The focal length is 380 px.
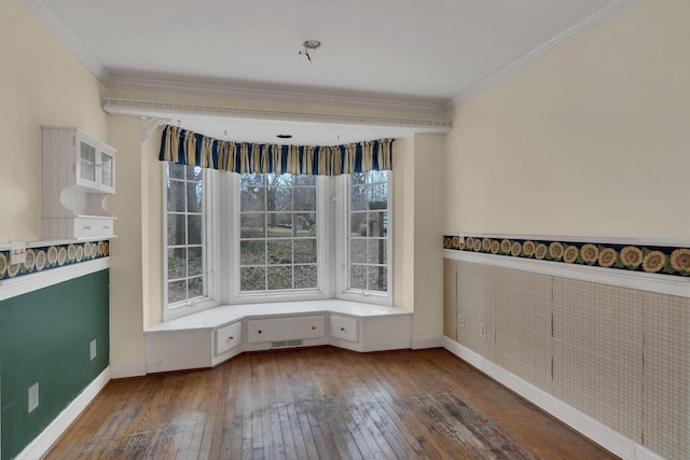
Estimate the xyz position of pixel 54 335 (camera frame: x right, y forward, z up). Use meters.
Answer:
(-1.81, 2.37, -0.66)

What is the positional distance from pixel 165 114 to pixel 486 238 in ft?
9.84

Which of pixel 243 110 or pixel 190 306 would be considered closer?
pixel 243 110

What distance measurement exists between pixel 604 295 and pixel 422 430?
55.4 inches

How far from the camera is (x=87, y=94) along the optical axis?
284 centimetres

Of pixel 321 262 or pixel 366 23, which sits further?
pixel 321 262

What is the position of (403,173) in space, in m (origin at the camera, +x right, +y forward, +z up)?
(0.65, 4.22, 0.62)

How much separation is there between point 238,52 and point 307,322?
2.67 meters

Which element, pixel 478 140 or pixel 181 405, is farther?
pixel 478 140

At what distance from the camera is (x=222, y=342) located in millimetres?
3650

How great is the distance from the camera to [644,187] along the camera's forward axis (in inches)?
79.9

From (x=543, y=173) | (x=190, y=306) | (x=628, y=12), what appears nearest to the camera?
(x=628, y=12)

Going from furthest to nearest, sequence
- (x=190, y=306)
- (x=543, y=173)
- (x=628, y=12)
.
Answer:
(x=190, y=306)
(x=543, y=173)
(x=628, y=12)

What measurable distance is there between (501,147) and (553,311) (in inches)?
53.4

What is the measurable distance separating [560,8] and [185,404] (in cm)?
362

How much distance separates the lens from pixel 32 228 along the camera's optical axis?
2166mm

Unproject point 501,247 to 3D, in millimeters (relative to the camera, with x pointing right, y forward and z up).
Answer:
(1302, 3156, -143)

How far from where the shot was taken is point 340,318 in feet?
13.4

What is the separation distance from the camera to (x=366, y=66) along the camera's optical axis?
2986 millimetres

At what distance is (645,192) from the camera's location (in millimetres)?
2023

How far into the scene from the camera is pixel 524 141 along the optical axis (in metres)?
2.89

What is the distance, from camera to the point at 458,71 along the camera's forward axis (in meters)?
3.11

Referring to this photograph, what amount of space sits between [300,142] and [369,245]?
145 centimetres
